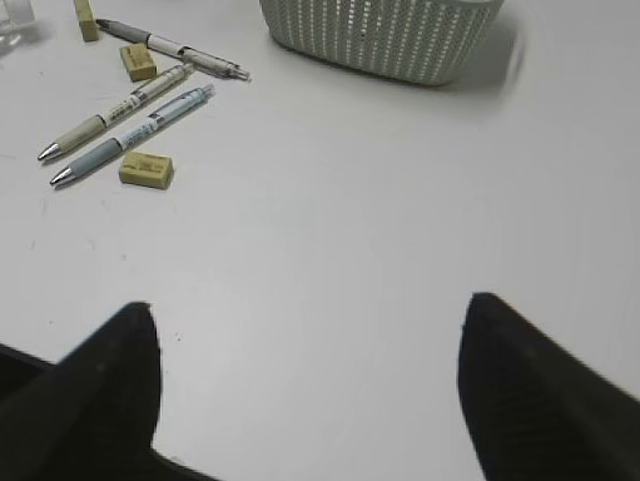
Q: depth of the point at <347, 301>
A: 386 millimeters
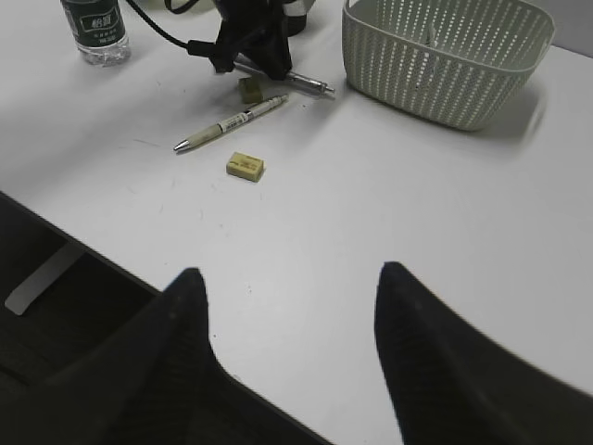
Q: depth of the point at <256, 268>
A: 383 millimeters
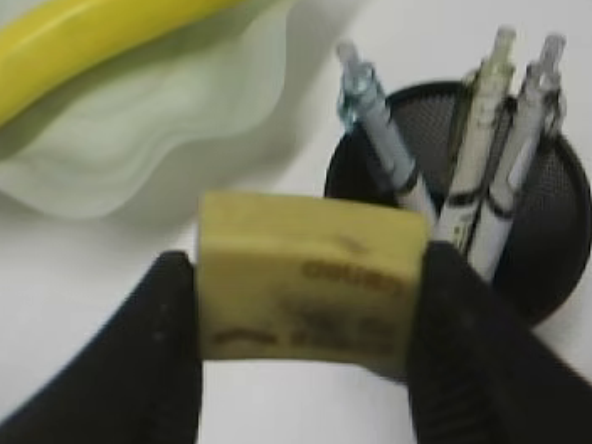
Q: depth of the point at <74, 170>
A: 355 millimeters
